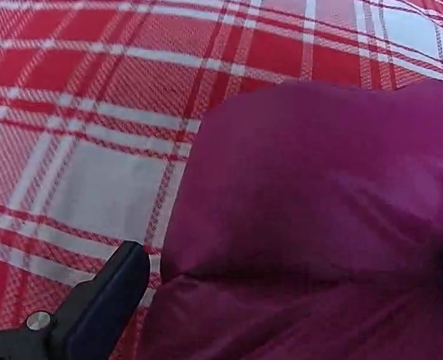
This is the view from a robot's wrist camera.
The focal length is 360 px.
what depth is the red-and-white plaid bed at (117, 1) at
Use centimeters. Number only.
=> 21.6
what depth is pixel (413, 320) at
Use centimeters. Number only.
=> 8.8
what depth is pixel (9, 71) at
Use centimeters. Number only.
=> 18.3
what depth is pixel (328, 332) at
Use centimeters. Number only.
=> 8.9
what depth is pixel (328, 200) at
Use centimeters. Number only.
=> 9.4
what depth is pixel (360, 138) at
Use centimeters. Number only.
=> 9.4
